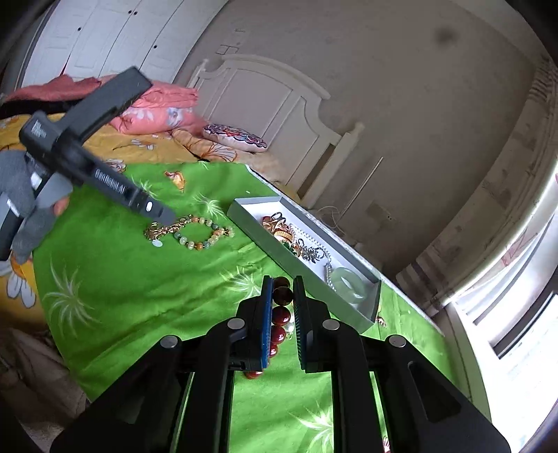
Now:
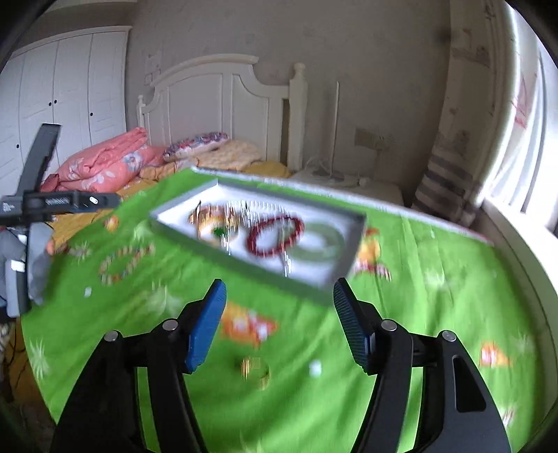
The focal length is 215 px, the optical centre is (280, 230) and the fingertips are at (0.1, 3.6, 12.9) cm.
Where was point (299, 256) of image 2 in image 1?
[335, 288]
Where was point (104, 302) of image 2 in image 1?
[182, 264]
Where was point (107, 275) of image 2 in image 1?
[183, 236]
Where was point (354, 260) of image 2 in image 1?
[376, 307]
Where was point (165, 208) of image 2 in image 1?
[244, 201]
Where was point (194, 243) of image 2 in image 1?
[275, 247]
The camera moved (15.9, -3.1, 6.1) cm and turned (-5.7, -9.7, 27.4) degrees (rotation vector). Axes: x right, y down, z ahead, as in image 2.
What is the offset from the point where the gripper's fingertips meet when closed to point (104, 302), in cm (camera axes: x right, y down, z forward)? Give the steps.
Match in image 1: (182, 264)
Lens distortion: too large to triangulate
Estimated depth ≈ 17.7 cm
Right of the camera ≈ -20.5 cm
Down from the camera ≈ 8.4 cm
Offset = (right, down, depth) − fingertips = (-20.5, 8.4, 17.7) − (0.1, 3.6, 12.9) = (-20.6, 4.8, 4.8) cm
Would closing now pinch that exact spot? no
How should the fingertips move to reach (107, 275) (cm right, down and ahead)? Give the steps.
Match in image 1: (183, 236)
Lens distortion: too large to triangulate
Estimated depth ≈ 21.3 cm
Right of the camera ≈ -23.0 cm
Down from the camera ≈ 5.9 cm
Offset = (right, down, depth) − fingertips = (-23.0, 5.9, 21.3) − (0.1, 3.6, 12.9) = (-23.1, 2.3, 8.4) cm
Would closing now pinch that exact spot? no
